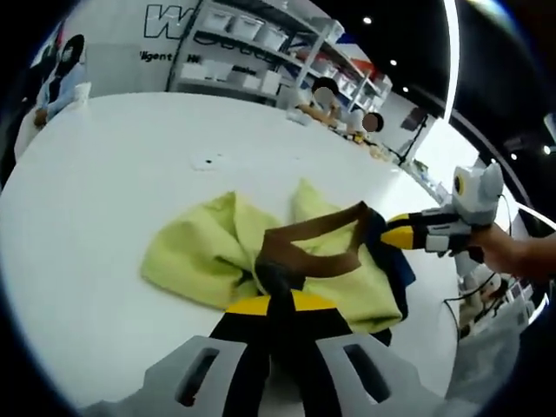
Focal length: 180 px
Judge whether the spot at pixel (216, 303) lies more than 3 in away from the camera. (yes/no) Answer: Yes.
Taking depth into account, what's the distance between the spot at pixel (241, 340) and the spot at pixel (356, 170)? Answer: Approximately 64.2 cm.
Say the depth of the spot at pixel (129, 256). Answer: Approximately 12.1 cm.
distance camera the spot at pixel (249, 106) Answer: Approximately 73.9 cm.
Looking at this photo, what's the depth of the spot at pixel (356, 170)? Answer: Approximately 60.5 cm.
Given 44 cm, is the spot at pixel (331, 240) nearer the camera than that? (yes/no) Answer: Yes.
